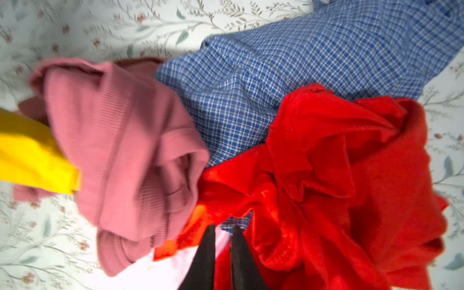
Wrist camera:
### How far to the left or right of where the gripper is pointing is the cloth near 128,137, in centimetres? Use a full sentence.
The lateral move that lines the hand up with the cloth near 128,137 is 6.5 cm to the left.

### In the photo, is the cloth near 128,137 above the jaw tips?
Yes.

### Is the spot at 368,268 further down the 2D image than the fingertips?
Yes.

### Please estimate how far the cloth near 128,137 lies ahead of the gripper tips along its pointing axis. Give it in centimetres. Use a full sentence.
In the gripper's forward direction, the gap from the tips to the cloth near 128,137 measures 4.0 cm.

